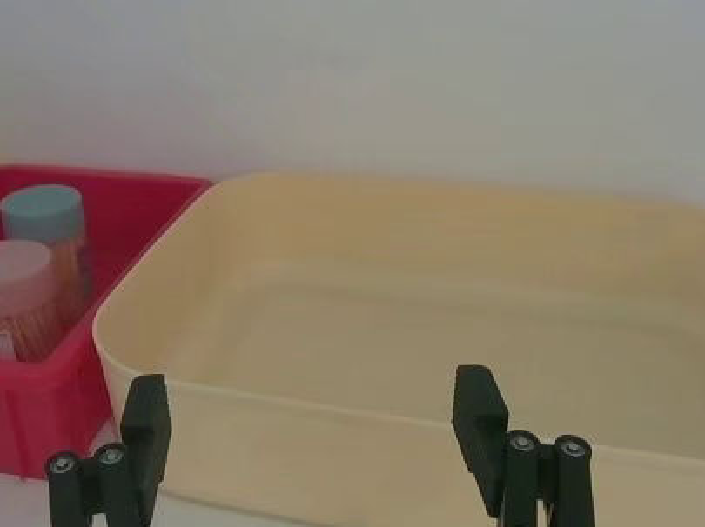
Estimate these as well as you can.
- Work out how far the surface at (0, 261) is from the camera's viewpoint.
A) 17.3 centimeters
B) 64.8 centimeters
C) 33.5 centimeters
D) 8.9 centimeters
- C
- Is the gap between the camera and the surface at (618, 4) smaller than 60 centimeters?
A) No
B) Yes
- B
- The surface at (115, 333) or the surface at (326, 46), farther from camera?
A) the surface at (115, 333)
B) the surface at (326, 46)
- B
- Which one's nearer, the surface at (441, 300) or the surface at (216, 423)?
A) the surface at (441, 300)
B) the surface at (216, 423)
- B
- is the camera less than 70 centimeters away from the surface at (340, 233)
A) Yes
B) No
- A
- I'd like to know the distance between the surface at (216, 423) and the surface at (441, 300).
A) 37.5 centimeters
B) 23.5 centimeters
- B
